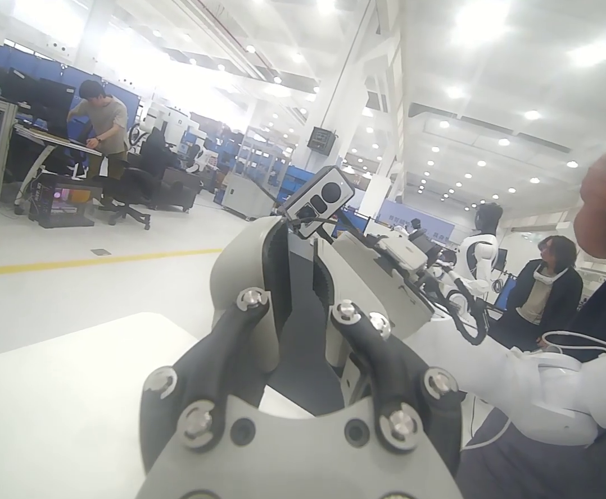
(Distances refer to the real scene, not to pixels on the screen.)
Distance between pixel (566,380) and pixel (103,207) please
3.58 metres
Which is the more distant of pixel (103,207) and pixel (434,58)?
pixel (434,58)
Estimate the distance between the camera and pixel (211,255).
3.18 metres
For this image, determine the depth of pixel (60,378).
0.44 metres
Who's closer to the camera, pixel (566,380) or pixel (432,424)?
pixel (432,424)
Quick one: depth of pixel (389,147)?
7.11 metres
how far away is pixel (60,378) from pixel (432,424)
0.61 metres
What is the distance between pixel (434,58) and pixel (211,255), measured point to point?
5.66 metres
